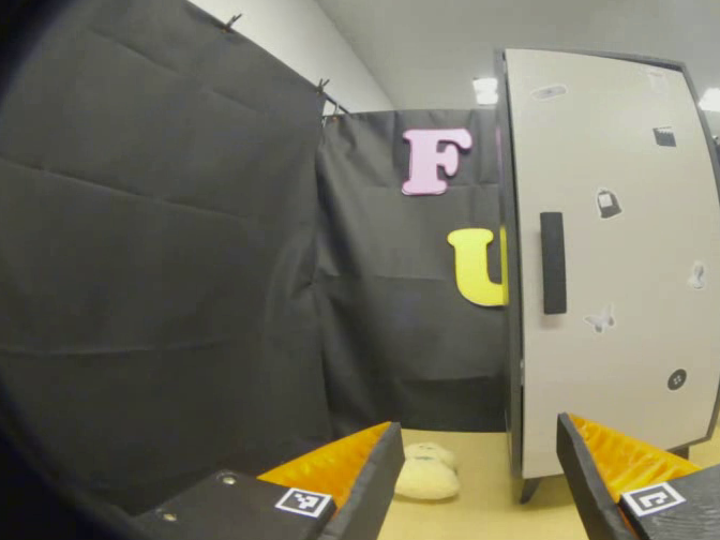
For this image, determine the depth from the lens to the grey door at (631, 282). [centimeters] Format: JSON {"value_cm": 40.1}
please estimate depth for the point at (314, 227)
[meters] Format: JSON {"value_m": 1.365}
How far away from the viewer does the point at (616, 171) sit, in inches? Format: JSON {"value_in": 16.1}
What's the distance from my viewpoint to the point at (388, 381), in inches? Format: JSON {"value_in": 45.8}
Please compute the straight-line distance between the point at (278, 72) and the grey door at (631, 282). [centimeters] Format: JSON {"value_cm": 146.3}
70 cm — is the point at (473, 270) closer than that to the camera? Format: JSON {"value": false}
